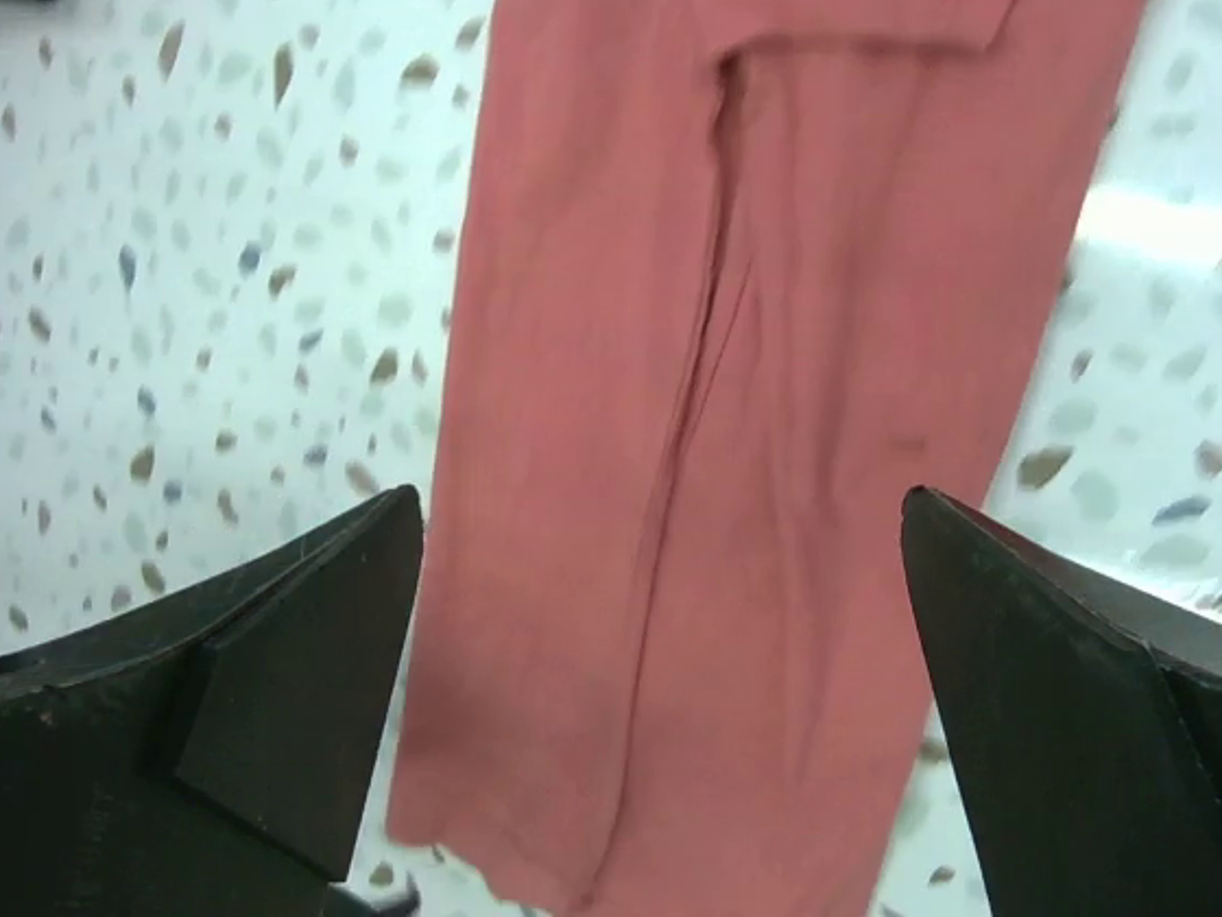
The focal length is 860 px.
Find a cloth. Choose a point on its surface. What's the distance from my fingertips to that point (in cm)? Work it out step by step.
Where the fingertips would meet: pixel (659, 510), depth ≈ 14.9 cm
Cloth: pixel (793, 118), depth ≈ 31.6 cm
Ahead = object depth − fingertip depth = 31.6 − 14.9 = 16.7 cm
Right of the fingertips ≈ 4.8 cm
Down from the fingertips ≈ -12.4 cm
Distance = √(ahead² + right² + down²) = √(16.7² + 4.8² + (-12.4)²) = 21.3 cm
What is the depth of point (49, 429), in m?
0.502
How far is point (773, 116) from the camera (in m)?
0.319
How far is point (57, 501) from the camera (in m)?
0.509
